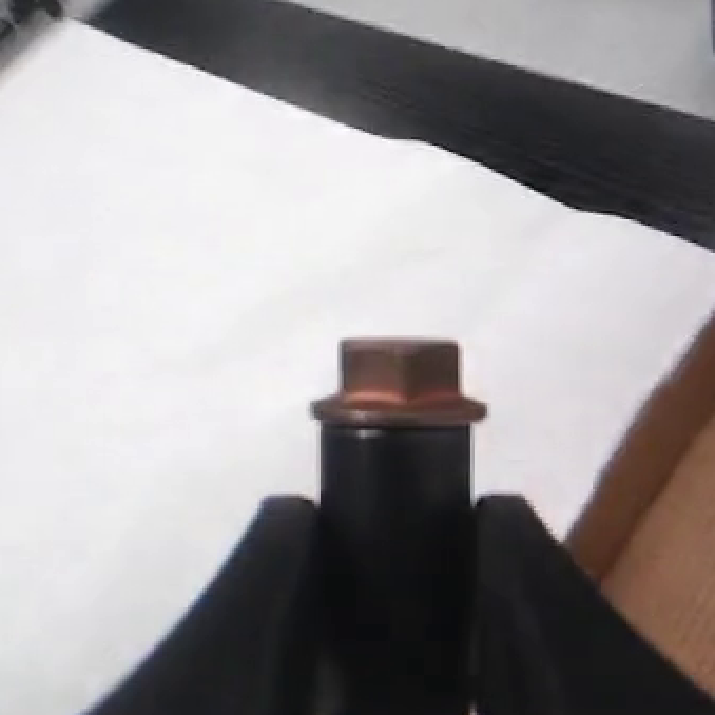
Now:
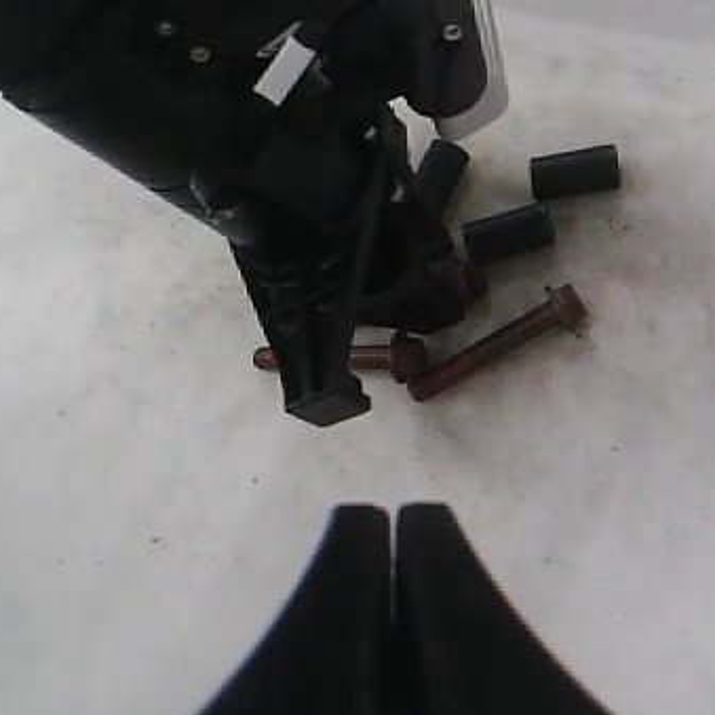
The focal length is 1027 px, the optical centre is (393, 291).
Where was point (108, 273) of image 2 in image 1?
out of view
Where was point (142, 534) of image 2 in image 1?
out of view
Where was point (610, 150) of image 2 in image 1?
out of view
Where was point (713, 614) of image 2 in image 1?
out of view
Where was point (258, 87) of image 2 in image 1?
out of view
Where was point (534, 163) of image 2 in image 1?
out of view
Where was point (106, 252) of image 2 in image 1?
out of view
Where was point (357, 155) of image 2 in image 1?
out of view
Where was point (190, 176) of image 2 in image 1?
out of view
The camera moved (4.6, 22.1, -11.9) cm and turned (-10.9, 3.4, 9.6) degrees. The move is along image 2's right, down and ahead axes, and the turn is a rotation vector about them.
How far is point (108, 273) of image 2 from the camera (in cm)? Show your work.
In image 1: out of view, so can't triangulate
Depth by eye: about 47.8 cm
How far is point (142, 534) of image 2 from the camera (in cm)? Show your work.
In image 1: out of view, so can't triangulate
Depth by eye: about 42.0 cm
